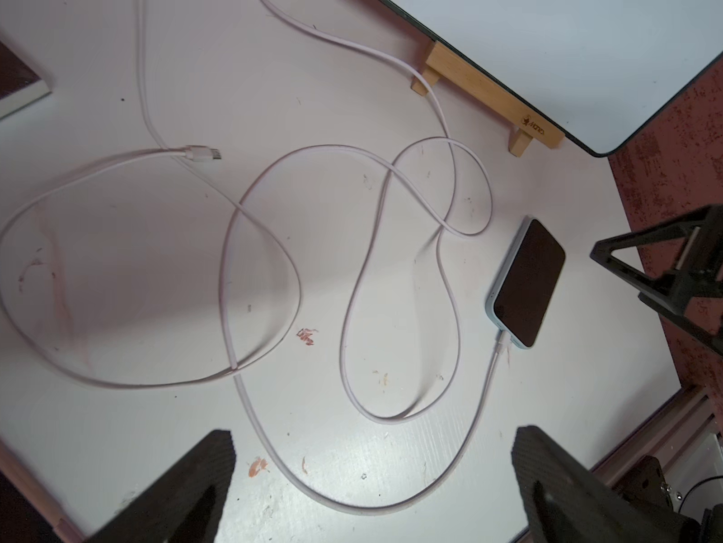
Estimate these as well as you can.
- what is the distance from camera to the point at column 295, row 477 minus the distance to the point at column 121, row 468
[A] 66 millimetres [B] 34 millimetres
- B
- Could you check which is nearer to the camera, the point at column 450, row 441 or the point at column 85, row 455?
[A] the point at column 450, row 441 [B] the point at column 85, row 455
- B
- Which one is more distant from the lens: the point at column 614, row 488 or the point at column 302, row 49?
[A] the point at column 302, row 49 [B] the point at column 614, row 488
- B
